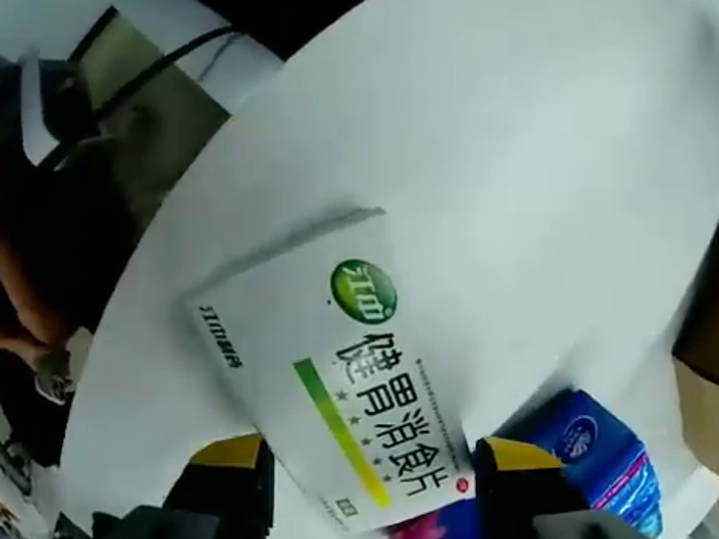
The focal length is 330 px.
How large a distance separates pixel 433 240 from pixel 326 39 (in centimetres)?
9.1

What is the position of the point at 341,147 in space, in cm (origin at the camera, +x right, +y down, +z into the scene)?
(-0.6, -4.4, 11.3)

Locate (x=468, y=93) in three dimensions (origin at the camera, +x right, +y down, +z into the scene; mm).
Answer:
(43, -71, 112)

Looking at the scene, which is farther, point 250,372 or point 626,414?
point 626,414

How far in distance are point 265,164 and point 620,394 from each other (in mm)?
228

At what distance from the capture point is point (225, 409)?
0.12 meters

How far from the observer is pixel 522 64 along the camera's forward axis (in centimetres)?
11.1

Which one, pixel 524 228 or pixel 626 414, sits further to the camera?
pixel 626 414

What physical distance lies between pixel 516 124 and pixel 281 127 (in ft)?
0.31

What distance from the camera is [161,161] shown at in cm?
10.8

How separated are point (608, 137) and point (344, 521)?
0.765ft

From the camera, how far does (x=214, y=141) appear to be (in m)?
0.11

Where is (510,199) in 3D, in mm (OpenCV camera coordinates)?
(60, -29, 120)

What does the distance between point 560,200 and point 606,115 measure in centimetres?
6.2

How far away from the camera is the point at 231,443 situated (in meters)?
0.09

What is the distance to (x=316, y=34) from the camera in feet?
0.34

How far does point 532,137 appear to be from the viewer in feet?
0.38

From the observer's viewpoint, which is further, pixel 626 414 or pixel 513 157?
pixel 626 414

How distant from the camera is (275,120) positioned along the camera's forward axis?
109 mm

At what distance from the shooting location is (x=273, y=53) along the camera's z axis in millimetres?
104

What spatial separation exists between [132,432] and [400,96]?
20.1 centimetres
